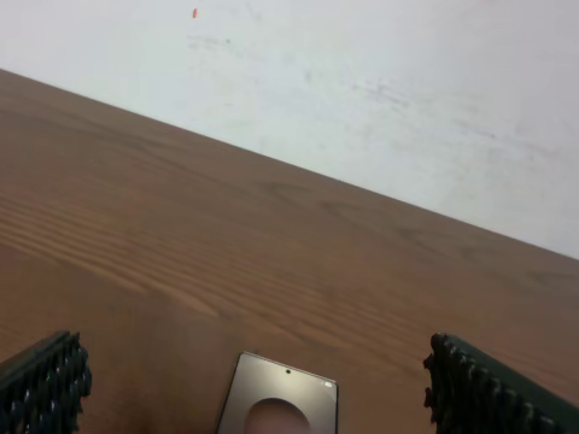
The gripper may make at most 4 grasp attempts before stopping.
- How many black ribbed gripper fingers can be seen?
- Two black ribbed gripper fingers can be seen.
- Checking: how far is the spot at pixel (x=6, y=346) from my camera right now in cm?
- 23.3 cm.
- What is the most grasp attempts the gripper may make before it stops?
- 4 attempts
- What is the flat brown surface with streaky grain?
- A wooden tabletop
- Distance, the spot at pixel (x=1, y=306) to the pale wall at (x=360, y=97) in cm?
- 47.1 cm.
- What's the distance to the spot at pixel (x=415, y=264) from the camera position in cm?
- 47.5 cm.
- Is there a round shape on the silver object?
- Yes, there is.
